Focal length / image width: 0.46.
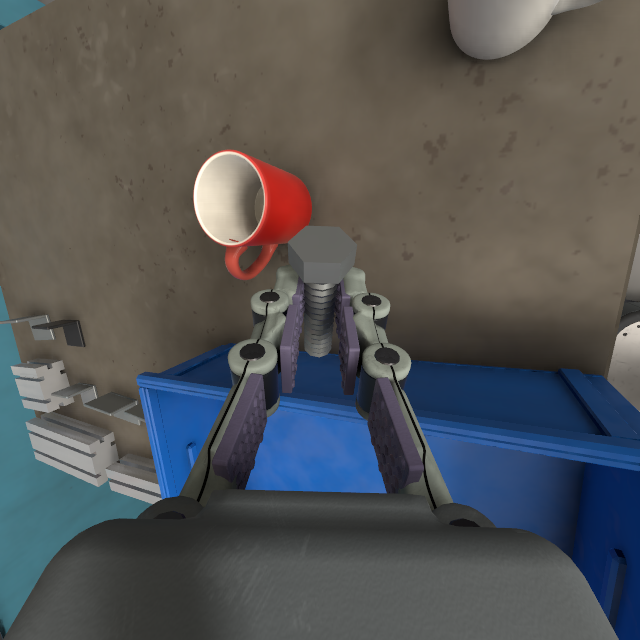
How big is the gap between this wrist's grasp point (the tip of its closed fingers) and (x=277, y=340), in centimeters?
3.6

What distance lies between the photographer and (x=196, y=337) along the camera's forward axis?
458 millimetres

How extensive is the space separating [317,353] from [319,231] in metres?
0.07

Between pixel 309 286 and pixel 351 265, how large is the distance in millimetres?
20

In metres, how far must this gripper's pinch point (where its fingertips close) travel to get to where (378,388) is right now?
0.06

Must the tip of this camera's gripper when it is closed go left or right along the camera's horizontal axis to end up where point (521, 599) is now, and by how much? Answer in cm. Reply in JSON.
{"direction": "right", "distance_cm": 2.5}

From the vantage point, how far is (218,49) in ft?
1.12

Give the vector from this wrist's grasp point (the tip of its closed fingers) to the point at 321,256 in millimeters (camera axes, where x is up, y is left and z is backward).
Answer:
(18, -1, 19)

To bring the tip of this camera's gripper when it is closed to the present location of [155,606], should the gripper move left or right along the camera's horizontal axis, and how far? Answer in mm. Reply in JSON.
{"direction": "left", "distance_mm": 20}

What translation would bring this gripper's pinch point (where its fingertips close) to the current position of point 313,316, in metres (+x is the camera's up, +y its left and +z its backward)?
(-0.004, 0.003, -0.010)

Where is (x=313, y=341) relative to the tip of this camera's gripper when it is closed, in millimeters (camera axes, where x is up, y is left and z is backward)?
(-17, 3, -25)

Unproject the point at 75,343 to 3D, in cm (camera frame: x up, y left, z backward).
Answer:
(-4.4, 45.3, -58.0)

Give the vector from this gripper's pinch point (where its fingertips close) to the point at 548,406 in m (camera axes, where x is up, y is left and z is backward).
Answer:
(-0.069, -0.167, -0.089)

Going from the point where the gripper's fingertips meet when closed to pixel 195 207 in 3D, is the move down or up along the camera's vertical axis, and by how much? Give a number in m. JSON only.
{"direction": "up", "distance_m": 0.097}

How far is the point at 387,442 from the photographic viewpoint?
0.08m

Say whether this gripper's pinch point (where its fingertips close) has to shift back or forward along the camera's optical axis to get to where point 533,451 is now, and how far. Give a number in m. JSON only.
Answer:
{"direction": "forward", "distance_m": 0.047}

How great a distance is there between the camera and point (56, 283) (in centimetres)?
56.8

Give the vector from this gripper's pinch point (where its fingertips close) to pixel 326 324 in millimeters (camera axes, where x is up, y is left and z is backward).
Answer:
(-8, -3, -16)

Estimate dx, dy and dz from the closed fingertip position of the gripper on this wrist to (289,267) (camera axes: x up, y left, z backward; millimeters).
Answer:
(18, 14, -3)
